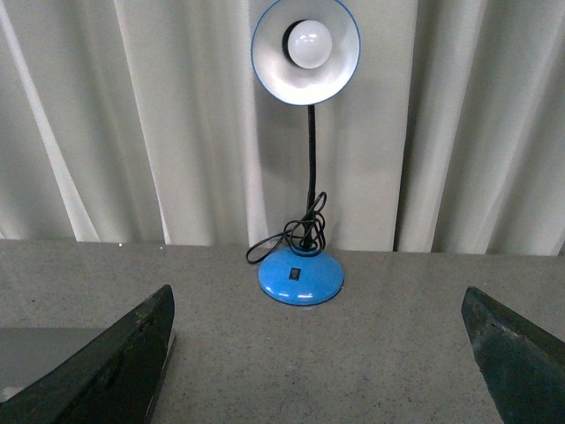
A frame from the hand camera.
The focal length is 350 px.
Report the depth value at the surface at x=409, y=390. I need it in centimetres. Answer in JSON.
=> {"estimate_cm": 40}
What depth does the camera see the surface at x=531, y=272 at? I need it in centimetres. Answer in JSON.
=> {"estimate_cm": 59}
Check whether the surface at x=268, y=36 lies at a greater depth than the surface at x=385, y=79. Answer in JSON.
=> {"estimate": false}
How far apart, point to point, are the surface at x=111, y=106 and the blue lamp at x=301, y=276? I need it in centimetres. Answer in JSON.
=> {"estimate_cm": 41}
Need to know if the surface at x=111, y=106 is further from the camera than the surface at x=102, y=240. Answer in JSON.
=> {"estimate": false}
Depth reading at the blue lamp at x=301, y=276? I need it in centimetres. Answer in JSON.
=> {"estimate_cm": 54}
What is the direct line distance between the surface at x=385, y=79 and the surface at x=268, y=36? I need it in centimetres. Answer in JSON.
=> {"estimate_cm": 19}
